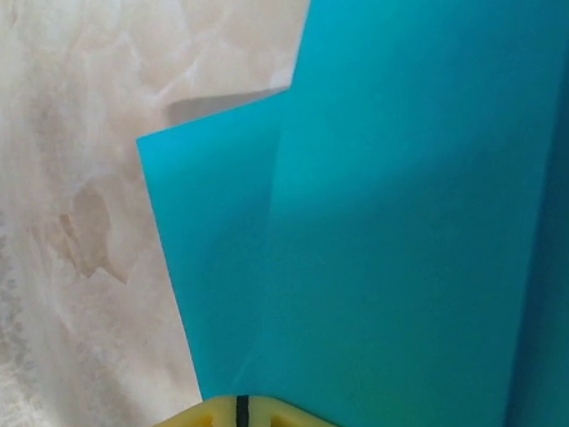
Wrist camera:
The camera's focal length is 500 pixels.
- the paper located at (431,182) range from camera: 6.2 centimeters
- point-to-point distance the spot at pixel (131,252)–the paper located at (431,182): 8.4 centimeters
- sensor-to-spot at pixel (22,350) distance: 24.1 centimeters
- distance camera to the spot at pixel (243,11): 7.9 centimeters
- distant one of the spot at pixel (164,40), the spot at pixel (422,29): the spot at pixel (164,40)
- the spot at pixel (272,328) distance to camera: 8.5 centimeters
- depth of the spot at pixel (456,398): 6.5 centimeters
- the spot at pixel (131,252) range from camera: 12.3 centimeters
